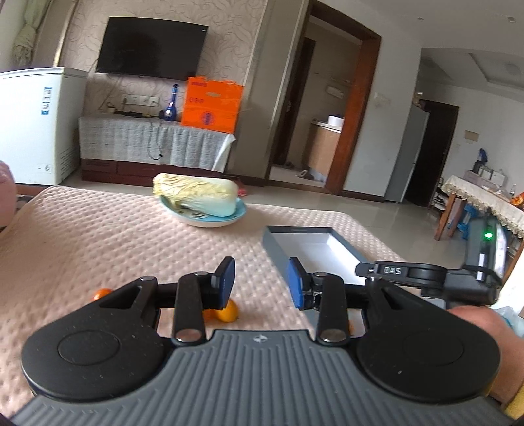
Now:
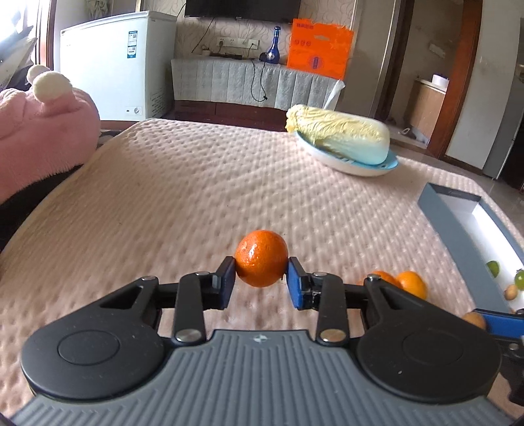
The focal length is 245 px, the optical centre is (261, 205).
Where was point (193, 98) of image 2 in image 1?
[97, 157]
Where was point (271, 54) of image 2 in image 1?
[169, 112]
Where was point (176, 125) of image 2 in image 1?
[72, 193]
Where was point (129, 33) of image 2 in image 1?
[45, 88]
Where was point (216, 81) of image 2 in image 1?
[118, 140]
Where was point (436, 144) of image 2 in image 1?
[333, 181]
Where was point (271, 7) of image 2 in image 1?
[172, 65]
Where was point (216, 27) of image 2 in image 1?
[122, 84]
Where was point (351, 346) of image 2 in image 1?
on the gripper
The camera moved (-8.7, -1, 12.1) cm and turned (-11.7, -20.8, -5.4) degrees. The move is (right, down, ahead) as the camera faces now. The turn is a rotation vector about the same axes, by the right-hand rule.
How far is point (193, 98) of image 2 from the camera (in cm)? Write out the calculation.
In image 1: (97, 157)
Lens distortion: too large to triangulate
Depth ≈ 162.6 cm
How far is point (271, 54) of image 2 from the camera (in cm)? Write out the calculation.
In image 1: (169, 112)
Lens distortion: too large to triangulate
Depth ≈ 161.3 cm
